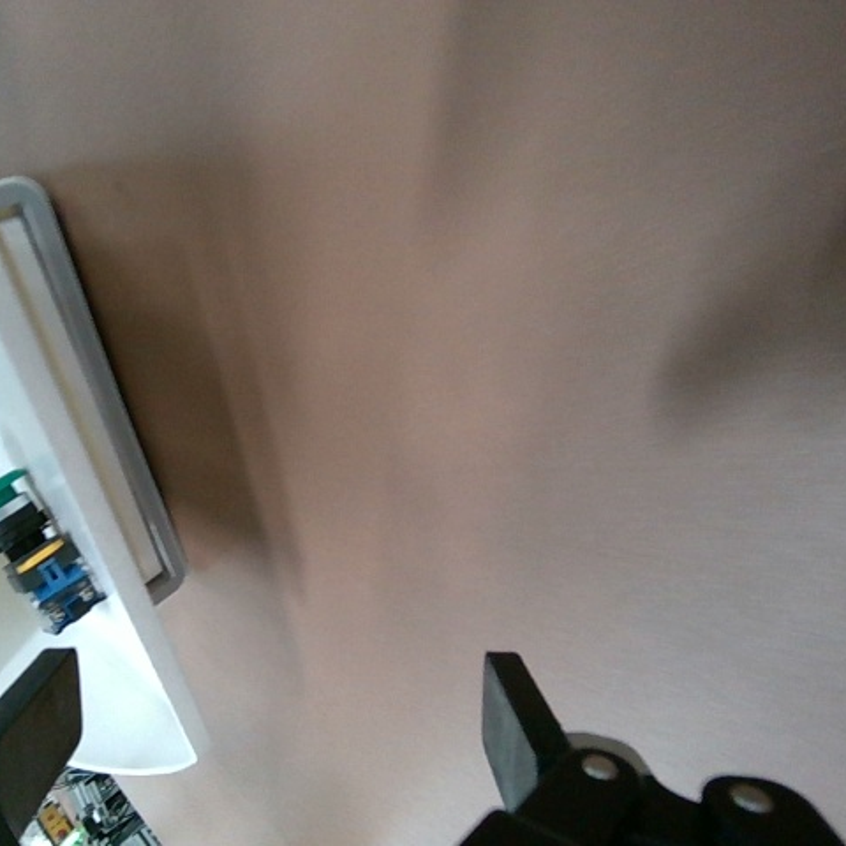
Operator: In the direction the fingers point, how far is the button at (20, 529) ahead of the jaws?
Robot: 0.163 m.
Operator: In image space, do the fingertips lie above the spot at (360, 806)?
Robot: Yes.
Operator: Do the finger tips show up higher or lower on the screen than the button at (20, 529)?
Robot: The finger tips are lower in the photo.
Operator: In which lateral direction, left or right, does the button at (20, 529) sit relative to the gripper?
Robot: Left, judging by the image.
